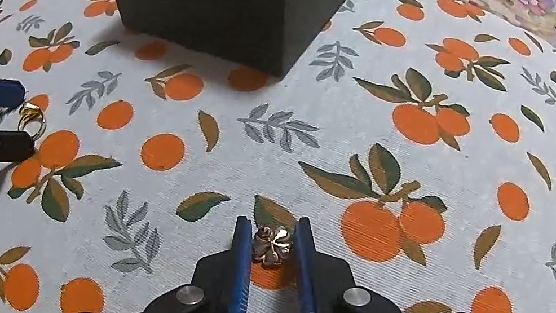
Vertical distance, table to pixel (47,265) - 0.0 cm
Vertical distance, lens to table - 12.7 cm
